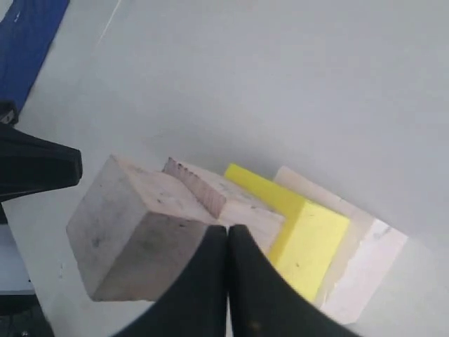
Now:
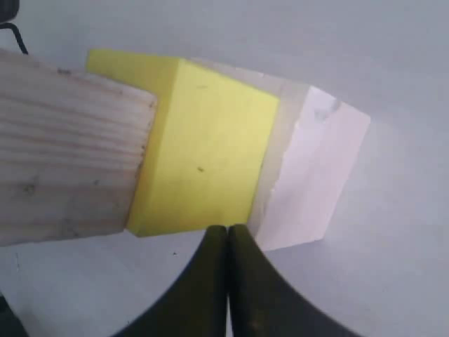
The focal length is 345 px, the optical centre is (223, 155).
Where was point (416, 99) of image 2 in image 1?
[445, 233]
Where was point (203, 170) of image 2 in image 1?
[298, 266]
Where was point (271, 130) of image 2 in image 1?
[341, 241]
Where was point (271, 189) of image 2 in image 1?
[334, 284]
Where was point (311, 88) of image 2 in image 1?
[375, 219]
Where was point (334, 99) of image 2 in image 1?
[387, 226]
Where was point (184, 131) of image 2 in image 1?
[296, 242]
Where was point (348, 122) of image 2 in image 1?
[392, 240]
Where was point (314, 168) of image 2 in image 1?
[363, 271]
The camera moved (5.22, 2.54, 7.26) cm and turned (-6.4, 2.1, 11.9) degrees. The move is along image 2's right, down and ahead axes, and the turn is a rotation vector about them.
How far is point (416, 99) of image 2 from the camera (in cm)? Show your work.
Match in image 1: (445, 233)
Lens distortion: small
Corrected for the turn = (445, 233) rotated by (6.4, -2.1, -11.9) degrees = (432, 148)
Parallax in y = 148 − 99 = 49 px
Pixels from centre = 148 − 155 = -7 px
Depth = (focal length × move down − pixels from centre × move ahead) / parallax = (345 × 2.54 − (-7) × 7.26) / 49 = (876.3 − (-50.82)) / 49 = 927.12 / 49 = 18.9 cm
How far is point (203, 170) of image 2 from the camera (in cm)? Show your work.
Match in image 1: (298, 266)
Lens distortion: small
Corrected for the turn = (298, 266) rotated by (6.4, -2.1, -11.9) degrees = (300, 209)
Parallax in x = 300 − 203 = 97 px
Pixels from centre = 300 − 223 = 77 px
Depth = (focal length × move right − pixels from centre × move ahead) / parallax = (345 × 5.22 − 77 × 7.26) / 97 = (1800.9 − 559.02) / 97 = 1241.88 / 97 = 12.8 cm
